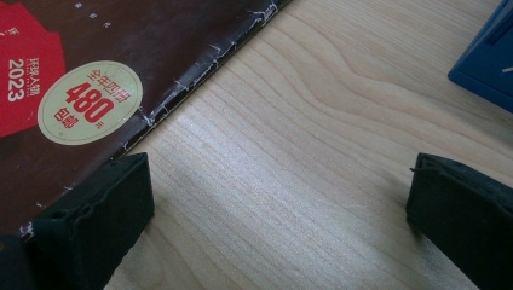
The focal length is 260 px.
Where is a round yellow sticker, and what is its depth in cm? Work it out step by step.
Pixel: (91, 100)
Opposite edges: (40, 127), (138, 78)
Span in the image = sqrt((138 - 40)**2 + (127 - 78)**2) = 110 px
Real span ~ 4.5 cm
Distance from the camera = focal length * real span / span in the image = 260 * 4.5 / 110 = 10.6 cm
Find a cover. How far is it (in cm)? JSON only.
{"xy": [105, 61], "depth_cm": 12.4}
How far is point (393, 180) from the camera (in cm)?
10.1
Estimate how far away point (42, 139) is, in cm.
10.6
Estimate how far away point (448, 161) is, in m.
0.074
